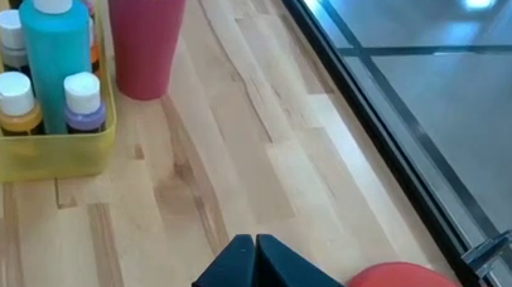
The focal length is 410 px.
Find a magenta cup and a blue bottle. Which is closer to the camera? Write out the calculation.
Magenta cup: pixel (145, 18), depth ≈ 36.8 cm
Blue bottle: pixel (53, 13), depth ≈ 29.5 cm
Depths: 29.5 < 36.8
Closer: blue bottle
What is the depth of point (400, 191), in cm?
45.8
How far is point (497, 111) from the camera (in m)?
2.085
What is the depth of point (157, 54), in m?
0.406
